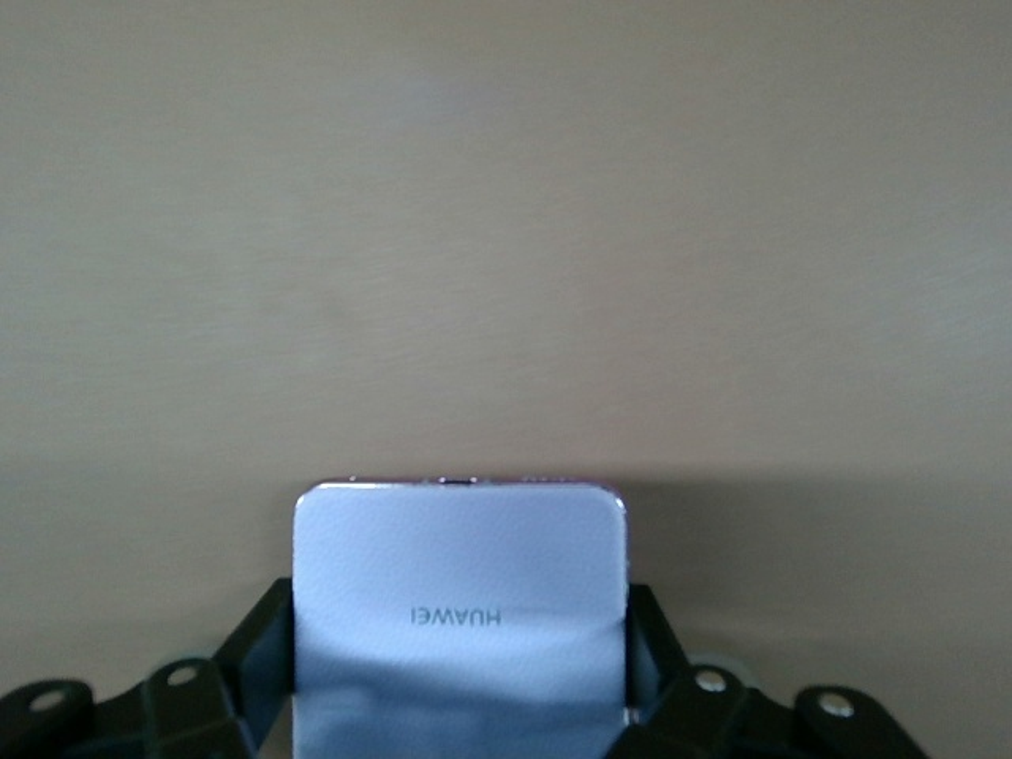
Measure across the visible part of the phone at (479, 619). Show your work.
Physical size ≈ 7.0 cm
Edge pixels: (294, 619), (623, 619)
Size in pixels = 623 - 294 = 329 px
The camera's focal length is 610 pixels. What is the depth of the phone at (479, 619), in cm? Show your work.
Depth = focal length · physical size / size in pixels = 610 · 7.0 / 329 = 13.0 cm
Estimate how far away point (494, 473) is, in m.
0.153
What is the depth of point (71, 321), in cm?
15.4
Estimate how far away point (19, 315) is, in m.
0.154
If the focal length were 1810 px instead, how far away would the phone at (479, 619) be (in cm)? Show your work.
Depth = focal length · physical size / size in pixels = 1810 · 7.0 / 329 = 38.5 cm
